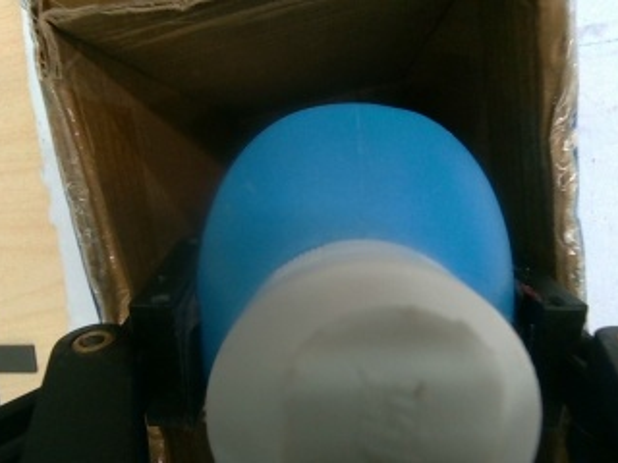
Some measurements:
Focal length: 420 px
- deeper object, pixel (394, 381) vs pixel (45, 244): pixel (45, 244)
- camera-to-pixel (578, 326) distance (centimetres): 7.1
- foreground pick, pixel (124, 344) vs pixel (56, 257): pixel (124, 344)
